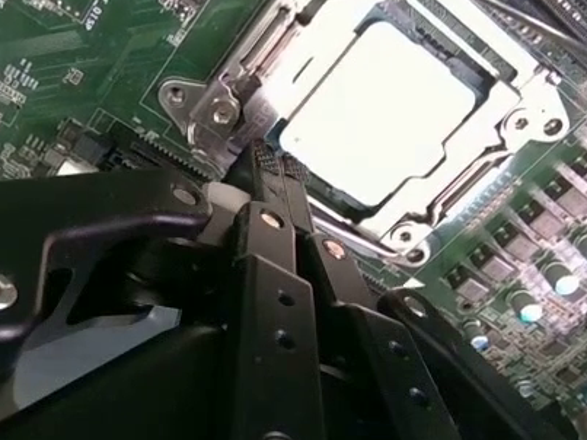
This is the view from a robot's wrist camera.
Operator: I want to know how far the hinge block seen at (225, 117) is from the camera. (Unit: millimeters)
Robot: approx. 156 millimeters
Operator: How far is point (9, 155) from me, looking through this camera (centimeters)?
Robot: approx. 16.0 centimeters
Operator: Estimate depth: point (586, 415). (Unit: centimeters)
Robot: approx. 24.3 centimeters
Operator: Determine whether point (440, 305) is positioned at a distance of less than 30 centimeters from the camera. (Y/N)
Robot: Y
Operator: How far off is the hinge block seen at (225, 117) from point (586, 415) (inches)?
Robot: approx. 7.5 inches
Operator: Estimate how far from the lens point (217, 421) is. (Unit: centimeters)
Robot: approx. 6.8 centimeters
